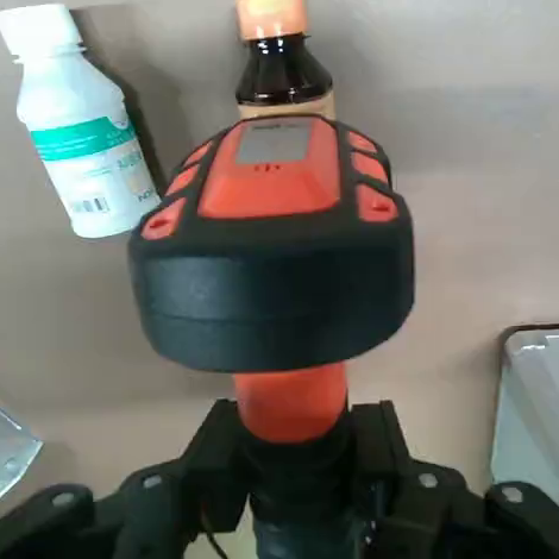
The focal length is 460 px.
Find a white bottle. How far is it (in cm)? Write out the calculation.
Pixel: (70, 107)
Edges: (32, 136), (121, 92)
Size in pixels = √((121 − 32)² + (136 − 92)²) = 99 px
Physical size ≈ 4.3 cm
Depth = focal length × physical size ÷ size in pixels = 460 × 4.3 ÷ 99 = 20.0 cm
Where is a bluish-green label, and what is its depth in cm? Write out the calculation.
Pixel: (88, 137)
Edges: (81, 122), (87, 155)
Size in pixels = √((87 − 81)² + (155 − 122)²) = 34 px
Physical size ≈ 1.4 cm
Depth = focal length × physical size ÷ size in pixels = 460 × 1.4 ÷ 34 = 18.9 cm
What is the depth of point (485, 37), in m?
0.215
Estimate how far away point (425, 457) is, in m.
0.375
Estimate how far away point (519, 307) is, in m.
0.295
